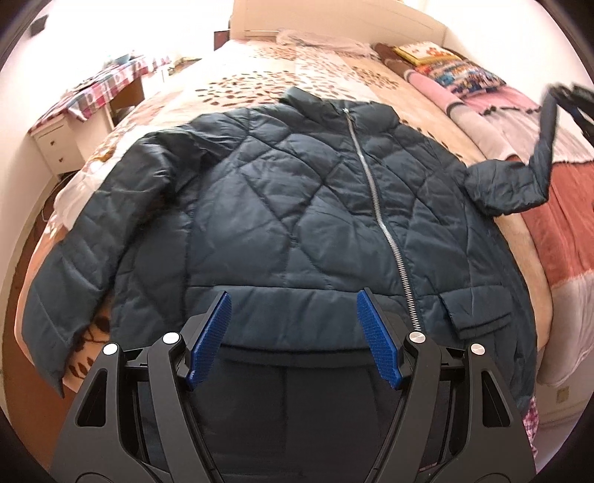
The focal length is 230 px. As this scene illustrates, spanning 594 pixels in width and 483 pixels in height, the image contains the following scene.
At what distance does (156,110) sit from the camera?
0.420 metres

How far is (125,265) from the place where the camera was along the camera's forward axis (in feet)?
0.526

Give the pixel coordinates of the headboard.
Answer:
[334, 18]

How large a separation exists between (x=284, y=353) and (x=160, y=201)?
0.612 feet

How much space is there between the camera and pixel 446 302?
178mm

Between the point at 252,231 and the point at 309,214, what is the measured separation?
6.1 centimetres

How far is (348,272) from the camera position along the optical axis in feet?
0.596

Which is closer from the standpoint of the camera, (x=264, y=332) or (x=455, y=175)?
(x=264, y=332)

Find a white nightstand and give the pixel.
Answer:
(59,141)

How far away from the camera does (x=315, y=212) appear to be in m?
0.226

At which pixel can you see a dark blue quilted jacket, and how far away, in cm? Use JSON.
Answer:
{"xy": [281, 207], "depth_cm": 22.1}

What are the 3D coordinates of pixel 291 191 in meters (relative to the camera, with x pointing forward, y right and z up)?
(0.241, -0.002, 0.050)

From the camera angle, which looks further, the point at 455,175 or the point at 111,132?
the point at 111,132

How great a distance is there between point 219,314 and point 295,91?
1.432 ft

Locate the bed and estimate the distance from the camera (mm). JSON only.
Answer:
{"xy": [259, 81], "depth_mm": 536}

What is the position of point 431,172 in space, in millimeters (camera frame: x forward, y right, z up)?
(324, 234, 111)

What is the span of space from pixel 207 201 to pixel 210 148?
0.294ft

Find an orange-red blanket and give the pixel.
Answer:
[564, 230]

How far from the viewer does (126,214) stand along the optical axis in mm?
169

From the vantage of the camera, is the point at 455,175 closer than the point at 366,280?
No

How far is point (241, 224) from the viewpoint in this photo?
0.199m

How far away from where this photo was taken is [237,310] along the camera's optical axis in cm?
15.1
